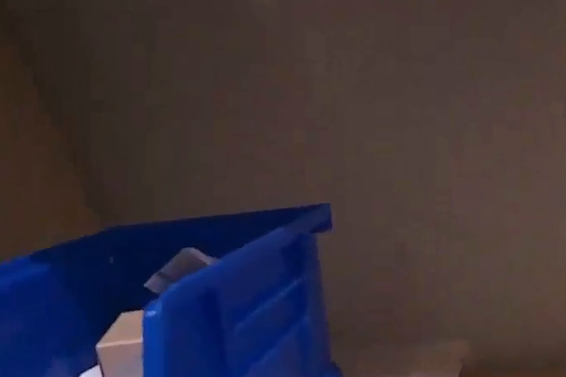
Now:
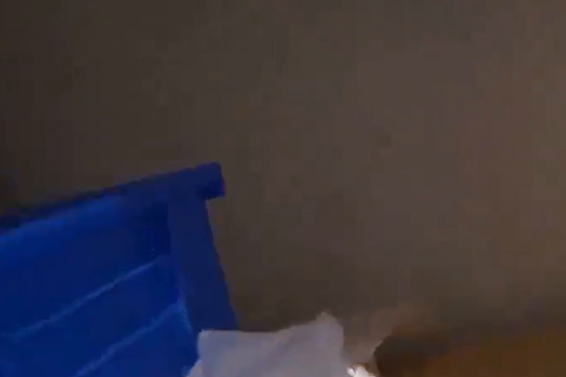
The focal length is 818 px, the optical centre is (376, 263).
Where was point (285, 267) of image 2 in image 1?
[341, 294]
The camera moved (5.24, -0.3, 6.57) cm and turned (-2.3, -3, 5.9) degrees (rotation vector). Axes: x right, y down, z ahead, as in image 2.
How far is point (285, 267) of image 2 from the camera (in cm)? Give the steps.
Match in image 1: (341, 294)
Lens distortion: small
Corrected for the turn = (341, 294) rotated by (2.3, 3, -5.9) degrees = (385, 262)
Disparity in x = 385 − 285 = 100 px
Pixels from centre = 385 − 376 = 9 px
Depth = (focal length × move right − pixels from centre × move ahead) / disparity = (818 × 5.24 − 9 × 6.57) / 100 = (4286.32 − 59.13) / 100 = 4227.19 / 100 = 42.3 cm
